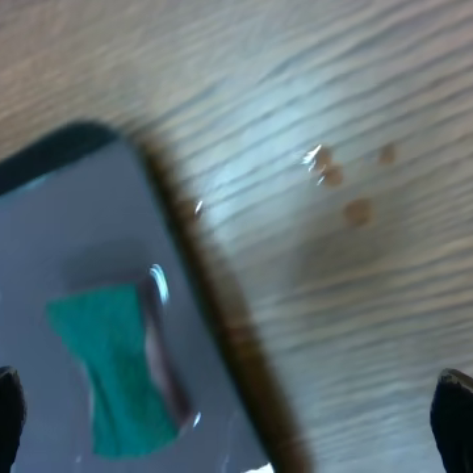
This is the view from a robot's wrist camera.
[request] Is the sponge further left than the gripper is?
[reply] Yes
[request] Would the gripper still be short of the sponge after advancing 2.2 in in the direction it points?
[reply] Yes
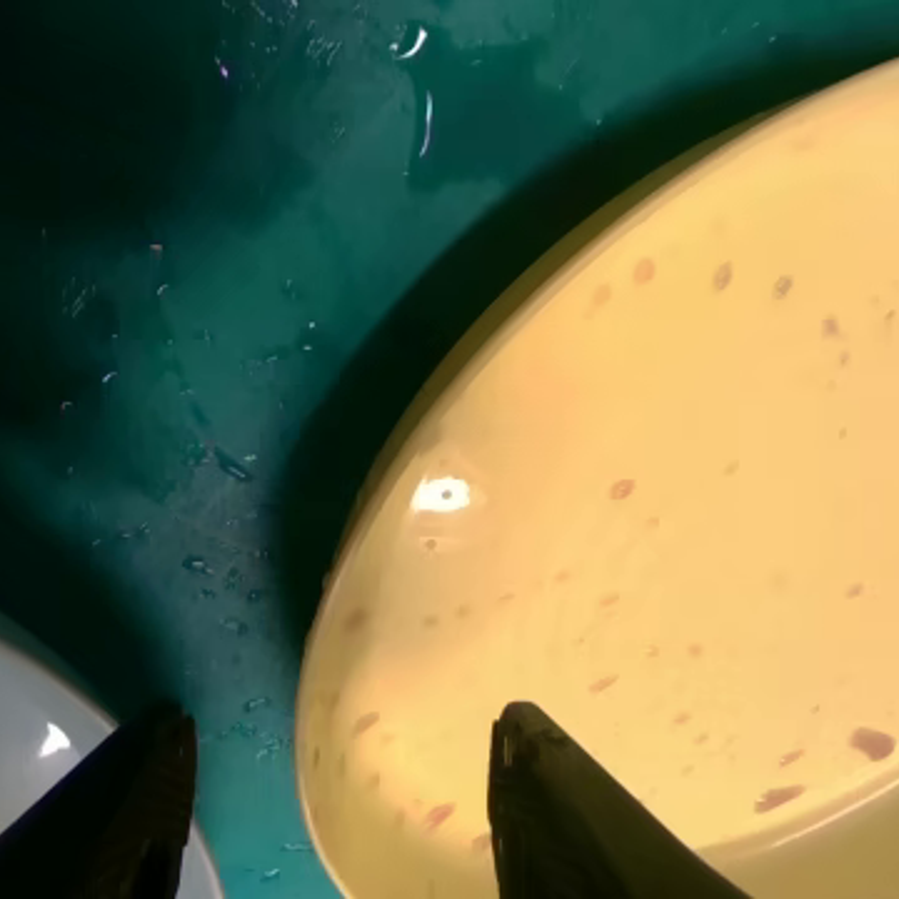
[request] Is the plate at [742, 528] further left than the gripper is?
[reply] No
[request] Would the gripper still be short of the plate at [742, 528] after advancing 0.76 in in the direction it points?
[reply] Yes
